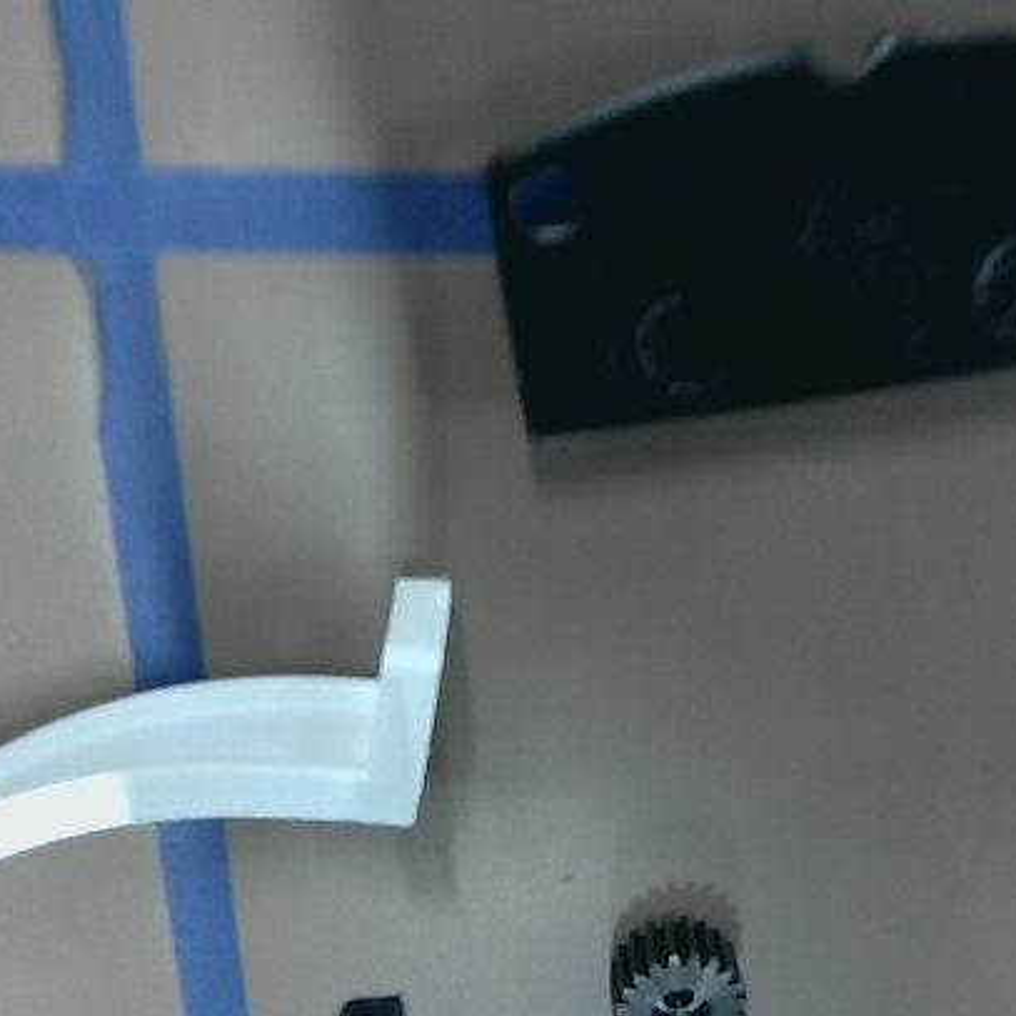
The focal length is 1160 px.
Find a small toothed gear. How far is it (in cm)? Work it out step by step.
Position in the image: (677, 974)
Opposite edges: (612, 989), (745, 989)
Size in the image = 745 - 612 = 133 px
Actual size ≈ 2.1 cm
Distance from the camera = focal length * actual size / size in the image = 1160 * 2.1 / 133 = 18.3 cm
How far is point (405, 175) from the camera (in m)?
0.147
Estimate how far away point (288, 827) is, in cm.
17.6
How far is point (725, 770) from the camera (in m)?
0.181
